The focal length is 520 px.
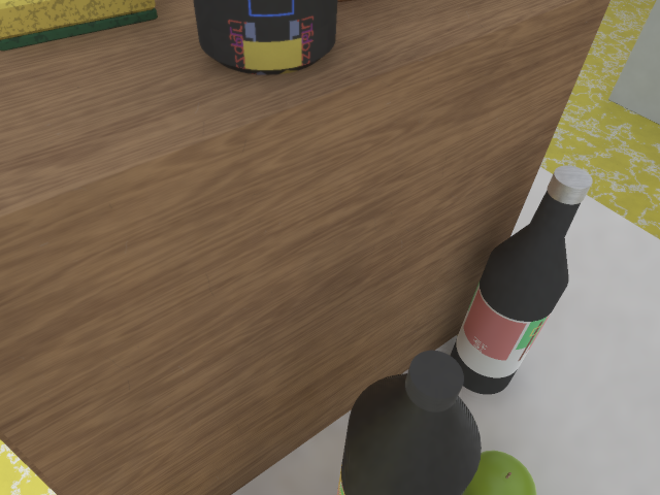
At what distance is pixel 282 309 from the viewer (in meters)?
0.371

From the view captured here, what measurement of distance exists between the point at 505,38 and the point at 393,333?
30.3 centimetres

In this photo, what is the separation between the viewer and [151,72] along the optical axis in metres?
0.277

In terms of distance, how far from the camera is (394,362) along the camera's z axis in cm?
59.4

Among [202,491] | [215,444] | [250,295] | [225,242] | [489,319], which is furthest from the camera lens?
[489,319]

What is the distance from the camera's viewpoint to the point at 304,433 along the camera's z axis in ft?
1.821

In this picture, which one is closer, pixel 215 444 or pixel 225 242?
pixel 225 242

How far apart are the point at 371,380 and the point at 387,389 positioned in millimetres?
263

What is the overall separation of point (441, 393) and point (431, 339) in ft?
1.162

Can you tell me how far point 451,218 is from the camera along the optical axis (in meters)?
0.453

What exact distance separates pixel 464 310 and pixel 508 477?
0.202 metres

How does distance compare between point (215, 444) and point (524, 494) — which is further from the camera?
point (524, 494)

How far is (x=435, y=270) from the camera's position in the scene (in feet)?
1.653

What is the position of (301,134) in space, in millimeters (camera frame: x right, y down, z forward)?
(-15, -60, 274)

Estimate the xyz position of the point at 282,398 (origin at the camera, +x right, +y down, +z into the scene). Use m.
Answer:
(-0.043, 0.136, 0.464)

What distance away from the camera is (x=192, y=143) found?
234mm

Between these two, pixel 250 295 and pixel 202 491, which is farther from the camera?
pixel 202 491

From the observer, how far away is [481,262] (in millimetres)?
569

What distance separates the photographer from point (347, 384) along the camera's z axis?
0.543 meters

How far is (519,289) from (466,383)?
0.181 metres

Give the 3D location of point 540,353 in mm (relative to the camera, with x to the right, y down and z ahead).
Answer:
(268, 135, 668)

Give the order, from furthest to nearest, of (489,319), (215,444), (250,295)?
(489,319) > (215,444) > (250,295)

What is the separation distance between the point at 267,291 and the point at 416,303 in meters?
0.223
